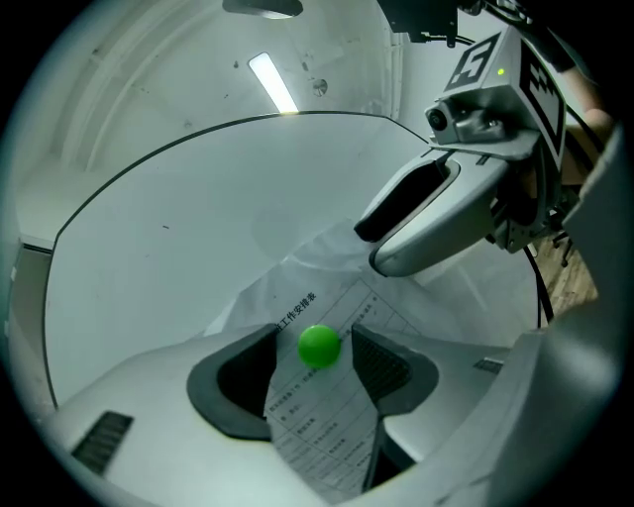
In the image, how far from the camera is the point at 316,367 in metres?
0.089

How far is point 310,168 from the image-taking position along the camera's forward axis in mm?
195

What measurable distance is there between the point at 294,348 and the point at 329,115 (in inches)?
21.09

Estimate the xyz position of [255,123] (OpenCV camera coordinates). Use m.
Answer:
(-0.141, -0.296, 0.265)

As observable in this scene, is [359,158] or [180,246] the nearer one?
[180,246]

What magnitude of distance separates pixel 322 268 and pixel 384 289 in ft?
0.191

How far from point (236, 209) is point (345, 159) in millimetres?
187

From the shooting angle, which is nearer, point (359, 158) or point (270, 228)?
point (270, 228)

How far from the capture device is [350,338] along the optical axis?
0.106 m

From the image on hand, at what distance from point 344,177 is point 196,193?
0.641ft

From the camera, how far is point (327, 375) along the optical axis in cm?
8.8

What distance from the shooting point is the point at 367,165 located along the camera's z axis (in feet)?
0.734

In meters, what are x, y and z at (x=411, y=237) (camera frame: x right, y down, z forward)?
(0.049, -0.008, 0.069)

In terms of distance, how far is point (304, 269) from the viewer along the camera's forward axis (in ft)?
0.403

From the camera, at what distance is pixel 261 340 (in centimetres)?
7.0

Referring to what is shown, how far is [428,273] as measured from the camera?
0.456 feet

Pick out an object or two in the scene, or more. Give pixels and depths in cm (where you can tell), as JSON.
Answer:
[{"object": "magnet", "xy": [320, 345], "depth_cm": 9.2}, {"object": "paper", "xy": [322, 432]}]
